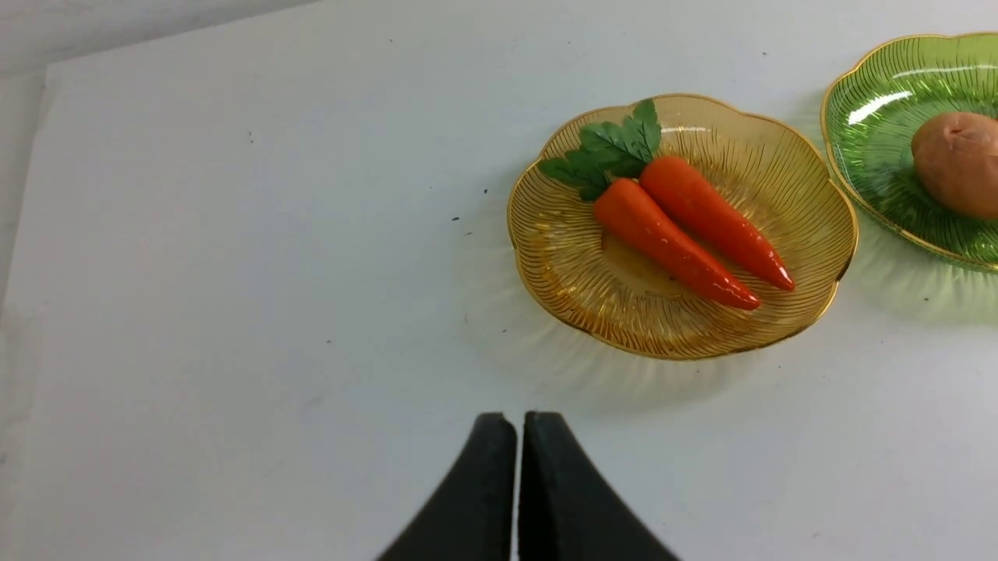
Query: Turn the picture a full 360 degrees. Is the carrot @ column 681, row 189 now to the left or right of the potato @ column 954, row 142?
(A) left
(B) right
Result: (A)
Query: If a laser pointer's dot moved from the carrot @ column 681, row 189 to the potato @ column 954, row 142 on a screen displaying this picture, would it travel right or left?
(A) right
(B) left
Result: (A)
